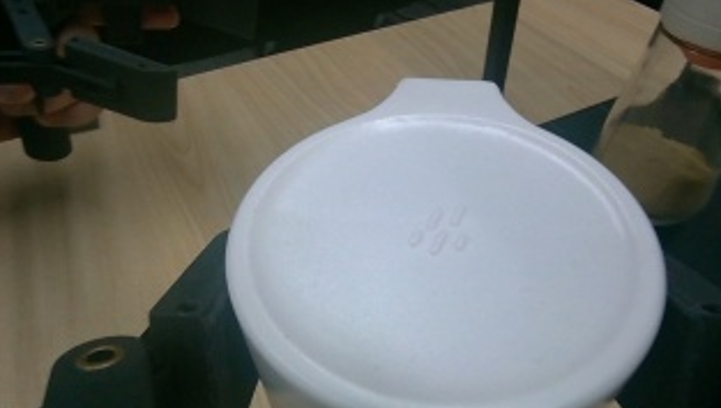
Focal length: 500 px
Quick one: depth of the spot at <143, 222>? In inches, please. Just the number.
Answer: 12.6
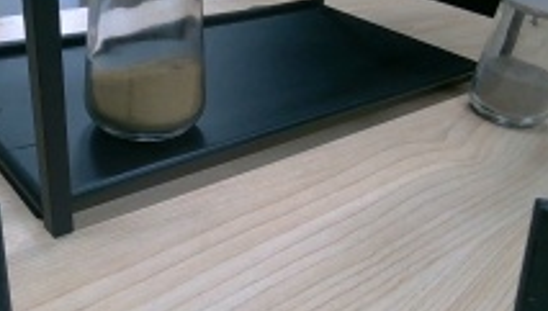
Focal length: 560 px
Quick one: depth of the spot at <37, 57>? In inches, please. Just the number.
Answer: 8.1
